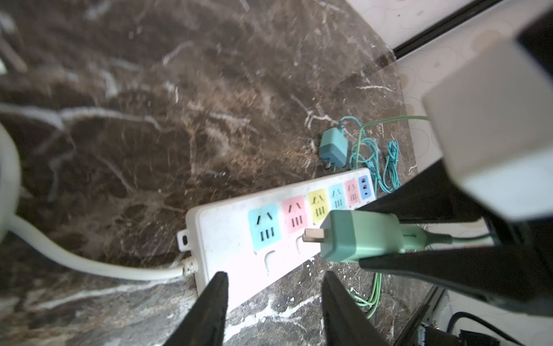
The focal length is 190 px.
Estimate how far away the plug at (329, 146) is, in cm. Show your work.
Actual size ≈ 4.7 cm
Edge pixels: (319, 146), (348, 146)
Size in the image = 348 − 319 = 29 px
Depth = focal length × actual size / size in the image = 190 × 4.7 / 29 = 30.8 cm
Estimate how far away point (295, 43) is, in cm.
30.9
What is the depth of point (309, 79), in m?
0.318
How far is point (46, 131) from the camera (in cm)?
12.3
